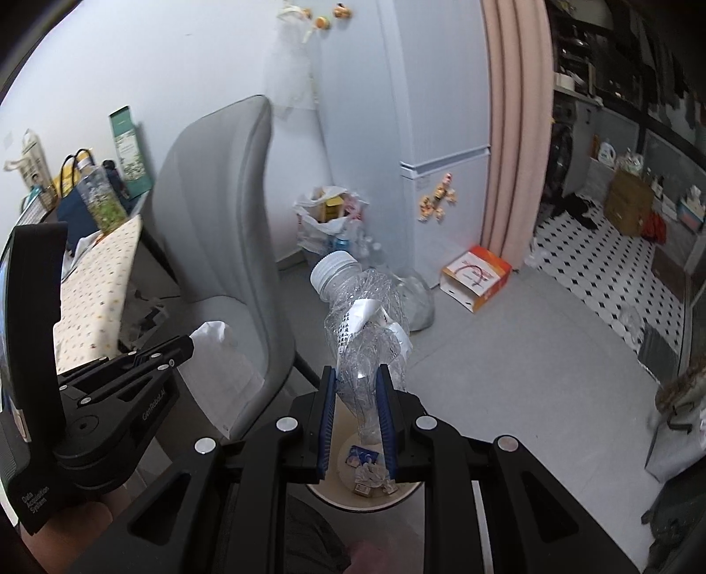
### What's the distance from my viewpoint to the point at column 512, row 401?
76.8 centimetres

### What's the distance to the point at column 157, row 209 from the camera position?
53.1 centimetres

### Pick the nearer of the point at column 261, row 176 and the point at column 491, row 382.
The point at column 261, row 176

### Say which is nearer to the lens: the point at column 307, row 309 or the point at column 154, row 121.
The point at column 154, row 121

